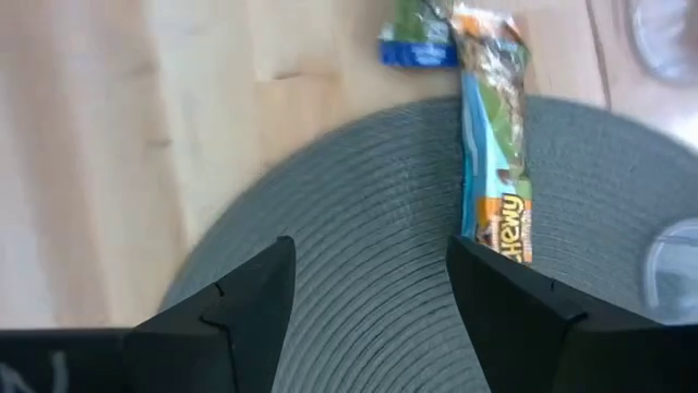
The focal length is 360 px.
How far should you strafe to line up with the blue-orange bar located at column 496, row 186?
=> About 0.056m right.
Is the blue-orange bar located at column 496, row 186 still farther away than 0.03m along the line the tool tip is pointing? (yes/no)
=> Yes.
